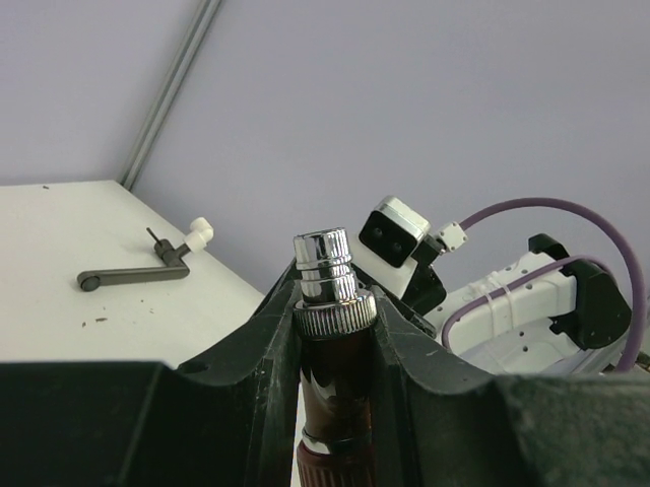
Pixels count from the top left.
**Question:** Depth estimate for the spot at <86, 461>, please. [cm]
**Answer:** 3.0 cm.

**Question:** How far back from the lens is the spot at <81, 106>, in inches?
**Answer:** Looks like 27.6 in.

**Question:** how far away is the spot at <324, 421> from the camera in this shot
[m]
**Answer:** It's roughly 0.112 m from the lens.

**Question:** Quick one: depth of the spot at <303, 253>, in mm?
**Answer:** Its depth is about 109 mm.

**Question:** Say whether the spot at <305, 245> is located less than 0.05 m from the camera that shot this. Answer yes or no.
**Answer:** No.

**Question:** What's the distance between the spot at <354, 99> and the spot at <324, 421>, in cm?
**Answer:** Around 74.3 cm, point to point.

